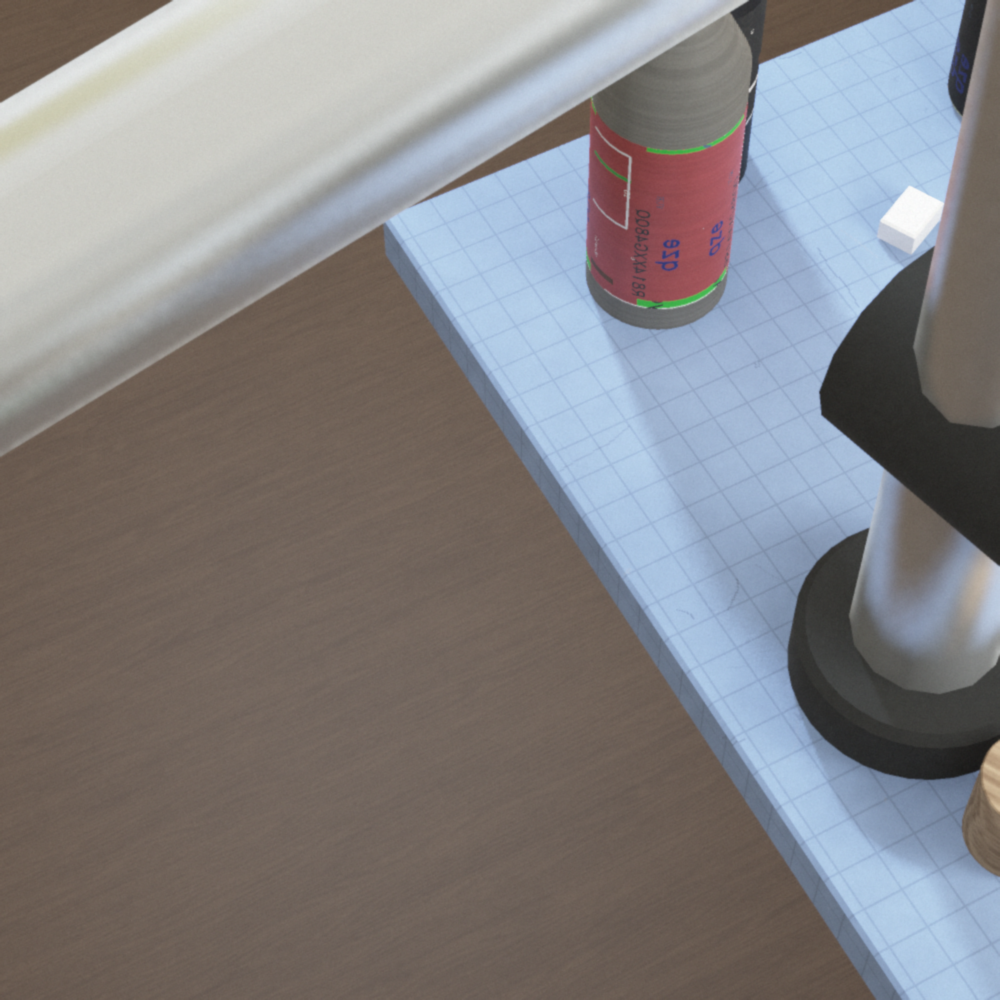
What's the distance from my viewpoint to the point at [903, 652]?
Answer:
It's 33 inches away.
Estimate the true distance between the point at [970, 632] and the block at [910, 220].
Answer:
Close to 10 inches.
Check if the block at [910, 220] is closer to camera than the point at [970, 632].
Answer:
No
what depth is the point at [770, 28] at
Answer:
Maybe 93 inches.
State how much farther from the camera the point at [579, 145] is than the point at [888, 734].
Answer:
By about 8 inches.
